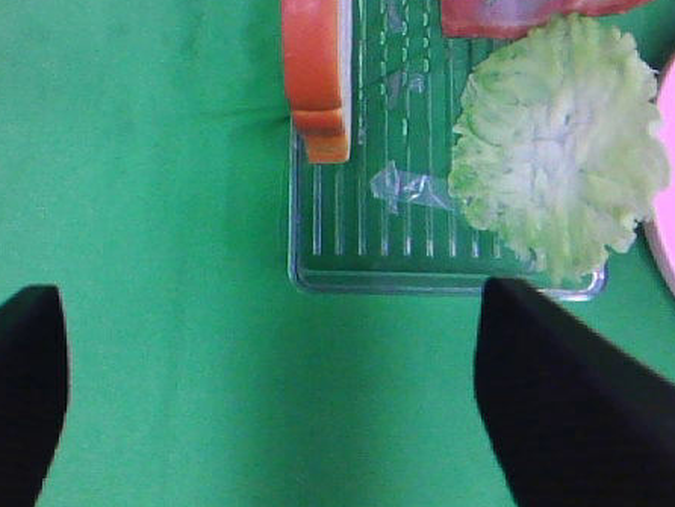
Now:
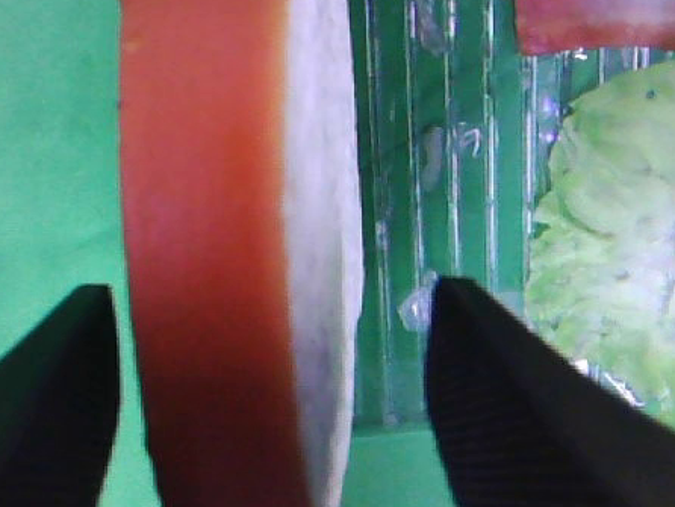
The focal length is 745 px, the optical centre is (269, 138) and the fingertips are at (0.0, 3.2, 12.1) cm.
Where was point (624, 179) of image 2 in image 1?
[504, 109]
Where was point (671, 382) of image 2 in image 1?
[541, 235]
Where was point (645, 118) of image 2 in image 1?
[512, 71]
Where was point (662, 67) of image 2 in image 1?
[519, 42]
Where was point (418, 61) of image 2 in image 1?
[388, 36]
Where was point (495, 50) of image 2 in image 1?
[430, 37]
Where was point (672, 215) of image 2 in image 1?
[531, 126]
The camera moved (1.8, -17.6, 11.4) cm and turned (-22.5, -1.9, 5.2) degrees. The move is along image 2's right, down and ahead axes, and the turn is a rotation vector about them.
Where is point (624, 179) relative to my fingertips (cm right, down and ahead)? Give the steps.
In image 1: (504, 109)
Lens distortion: small
Without the rotation = (504, 109) rotated by (22.5, 1.9, -5.2) degrees = (540, -233)
Parallax in y = -233 - 179 = -412 px
Pixels from centre = -233 - 138 = -371 px
Depth = (focal length * move down - pixels from centre * move ahead) / parallax = (745 * (-17.6) - (-371) * 11.4) / (-412) = (-13112 - (-4229.4)) / (-412) = -8882.6 / (-412) = 21.6 cm
Right of the camera = (x - centre x) * depth / focal length = (624 - 269) * 21.6 / 745 = 10.3 cm
Down from the camera = (y - centre y) * depth / focal length = (179 - 138) * 21.6 / 745 = 1.2 cm
From the fingertips = (right, down, depth) - fingertips = (10.3, 1.2, 21.6) - (0.0, 3.2, 12.1) = (10.3, -2.0, 9.5) cm
Between the fingers? no
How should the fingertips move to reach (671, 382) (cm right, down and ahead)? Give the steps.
In image 1: (541, 235)
Lens distortion: small
Without the rotation = (541, 235) rotated by (22.5, 1.9, -5.2) degrees = (574, -91)
Parallax in y = -91 - 382 = -473 px
Pixels from centre = -91 - 138 = -229 px
Depth = (focal length * move down - pixels from centre * move ahead) / parallax = (745 * (-17.6) - (-229) * 11.4) / (-473) = (-13112 - (-2610.6)) / (-473) = -10501.4 / (-473) = 22.2 cm
Right of the camera: about 11.8 cm
Down from the camera: about 7.2 cm
From the fingertips = (right, down, depth) - fingertips = (11.8, 7.2, 22.2) - (0.0, 3.2, 12.1) = (11.8, 4.0, 10.1) cm
Between the fingers? no
